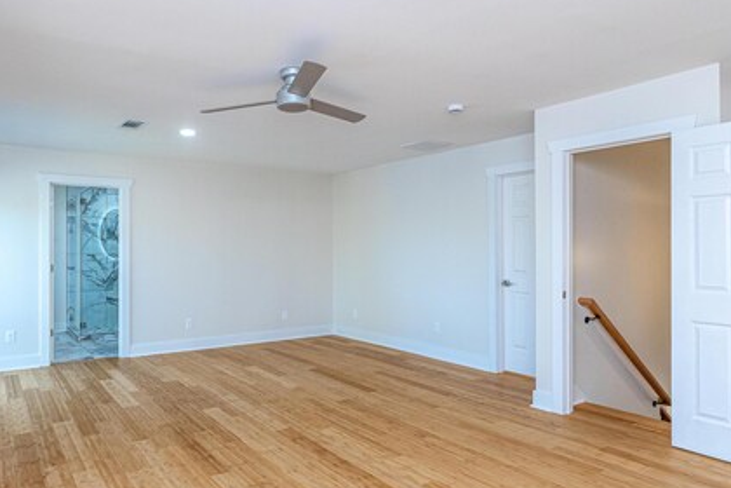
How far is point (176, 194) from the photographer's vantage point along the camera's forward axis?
259 inches

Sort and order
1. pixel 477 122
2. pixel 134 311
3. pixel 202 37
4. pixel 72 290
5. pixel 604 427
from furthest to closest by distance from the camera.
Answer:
pixel 72 290 → pixel 134 311 → pixel 477 122 → pixel 604 427 → pixel 202 37

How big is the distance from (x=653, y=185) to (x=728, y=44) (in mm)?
2289

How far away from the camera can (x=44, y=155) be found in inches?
225

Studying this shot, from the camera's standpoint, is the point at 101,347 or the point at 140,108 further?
the point at 101,347

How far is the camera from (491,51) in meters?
3.11

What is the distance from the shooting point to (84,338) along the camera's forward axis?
756cm

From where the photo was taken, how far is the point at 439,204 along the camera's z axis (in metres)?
6.31

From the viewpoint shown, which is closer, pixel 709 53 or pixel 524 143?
pixel 709 53

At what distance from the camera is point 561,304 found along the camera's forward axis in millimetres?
4161

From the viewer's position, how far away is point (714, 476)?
301 centimetres

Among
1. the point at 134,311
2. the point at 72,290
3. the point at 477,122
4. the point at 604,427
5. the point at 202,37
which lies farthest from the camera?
the point at 72,290

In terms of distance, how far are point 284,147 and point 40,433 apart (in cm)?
354

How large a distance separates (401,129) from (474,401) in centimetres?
258

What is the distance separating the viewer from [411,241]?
21.9 ft

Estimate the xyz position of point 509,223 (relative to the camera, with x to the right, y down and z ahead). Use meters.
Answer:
(1.52, -0.21, 5.62)

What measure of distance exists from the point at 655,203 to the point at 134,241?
5766 millimetres

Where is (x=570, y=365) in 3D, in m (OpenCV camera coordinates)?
(1.62, 0.97, 4.17)

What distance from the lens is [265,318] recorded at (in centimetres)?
729

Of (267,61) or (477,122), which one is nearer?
(267,61)

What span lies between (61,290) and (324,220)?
13.4 feet

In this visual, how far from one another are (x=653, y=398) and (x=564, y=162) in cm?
258

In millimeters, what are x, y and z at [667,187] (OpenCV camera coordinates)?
(2975, -552, 5273)
